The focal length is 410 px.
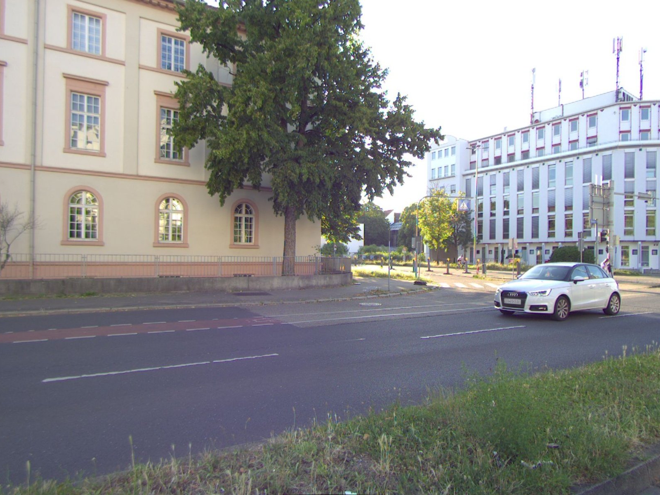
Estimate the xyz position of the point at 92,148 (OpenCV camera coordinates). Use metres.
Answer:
(-10.38, -4.16, 17.94)

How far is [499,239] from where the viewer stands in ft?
221

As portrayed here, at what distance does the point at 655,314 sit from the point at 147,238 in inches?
748

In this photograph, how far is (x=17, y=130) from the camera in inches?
655

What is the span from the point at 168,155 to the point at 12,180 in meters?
6.08

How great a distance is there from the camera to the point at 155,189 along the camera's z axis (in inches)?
748

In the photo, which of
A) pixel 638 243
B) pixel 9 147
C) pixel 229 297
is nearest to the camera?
pixel 229 297

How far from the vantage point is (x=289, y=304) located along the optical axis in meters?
13.1

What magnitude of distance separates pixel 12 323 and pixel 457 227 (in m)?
69.4

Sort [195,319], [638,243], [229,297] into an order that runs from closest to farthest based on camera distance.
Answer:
[195,319] → [229,297] → [638,243]

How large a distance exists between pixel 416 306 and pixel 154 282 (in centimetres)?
955

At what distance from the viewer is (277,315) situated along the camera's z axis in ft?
34.0

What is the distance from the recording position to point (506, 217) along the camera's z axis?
64944mm

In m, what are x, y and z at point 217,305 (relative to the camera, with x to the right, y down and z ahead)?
(-3.43, 1.69, 12.36)

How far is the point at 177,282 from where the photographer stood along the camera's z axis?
15.5 m

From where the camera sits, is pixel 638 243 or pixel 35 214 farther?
pixel 638 243

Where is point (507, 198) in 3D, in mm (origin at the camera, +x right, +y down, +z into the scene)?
(28461, -7580, 64938)

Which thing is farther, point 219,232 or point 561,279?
point 219,232

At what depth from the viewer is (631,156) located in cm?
5229

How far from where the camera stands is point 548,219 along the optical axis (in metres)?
65.7

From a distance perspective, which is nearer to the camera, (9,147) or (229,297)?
(229,297)

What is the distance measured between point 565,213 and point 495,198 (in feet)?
35.7

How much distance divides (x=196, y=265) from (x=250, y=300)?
7.24 meters
